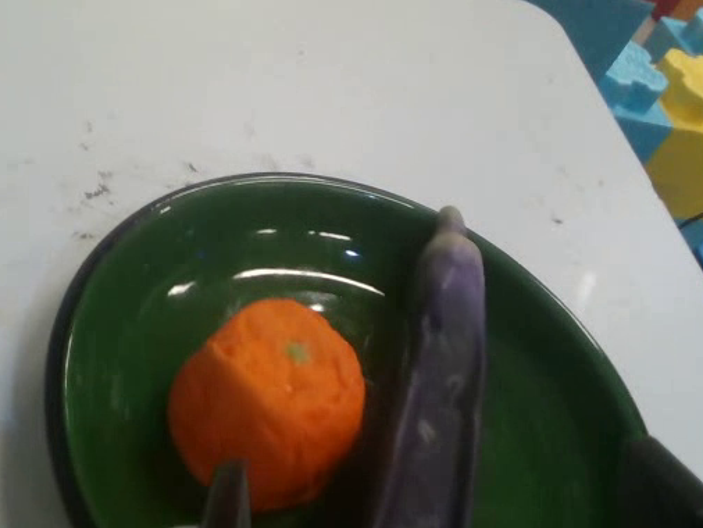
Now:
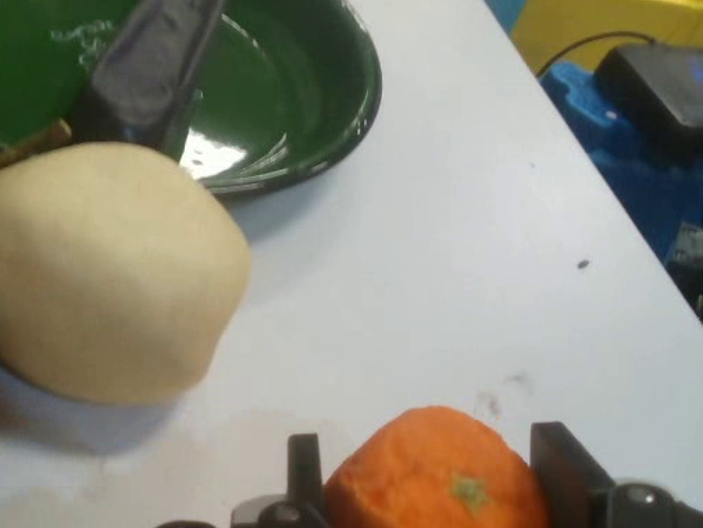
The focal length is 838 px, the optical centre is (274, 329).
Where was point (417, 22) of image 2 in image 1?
[651, 333]
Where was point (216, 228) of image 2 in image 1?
out of view
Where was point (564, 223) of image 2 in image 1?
out of view
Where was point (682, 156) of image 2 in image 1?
out of view
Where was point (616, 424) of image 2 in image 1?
out of view
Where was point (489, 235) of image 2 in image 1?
out of view
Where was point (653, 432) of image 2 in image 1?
out of view
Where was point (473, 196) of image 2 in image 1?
out of view
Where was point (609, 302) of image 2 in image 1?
out of view
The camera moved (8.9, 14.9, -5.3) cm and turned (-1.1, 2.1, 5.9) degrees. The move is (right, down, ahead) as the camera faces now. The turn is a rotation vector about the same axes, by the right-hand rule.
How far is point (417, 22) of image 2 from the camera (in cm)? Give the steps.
Same point in image 1: (651, 333)
Lens distortion: small
Corrected for the turn = (651, 333) rotated by (1.1, -2.1, -5.9) degrees = (613, 280)
Parallax in y = 280 − 22 = 258 px
Pixels from centre = 280 − 329 = -49 px
Depth = (focal length × move down − pixels from centre × move ahead) ÷ parallax = (838 × 14.9 − (-49) × (-5.3)) ÷ 258 = (12486.2 − 259.7) ÷ 258 = 12226.5 ÷ 258 = 47.4 cm
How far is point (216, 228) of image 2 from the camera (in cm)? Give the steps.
Same point in image 1: out of view, so can't triangulate
Depth ≈ 24.0 cm
